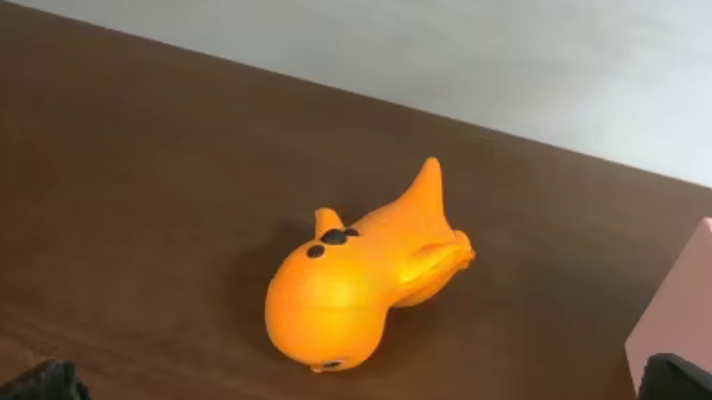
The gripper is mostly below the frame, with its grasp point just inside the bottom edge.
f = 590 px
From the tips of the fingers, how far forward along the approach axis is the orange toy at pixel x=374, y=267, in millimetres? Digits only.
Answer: 178
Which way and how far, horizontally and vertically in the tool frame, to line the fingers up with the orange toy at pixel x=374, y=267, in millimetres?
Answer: right: 4, then down: 98
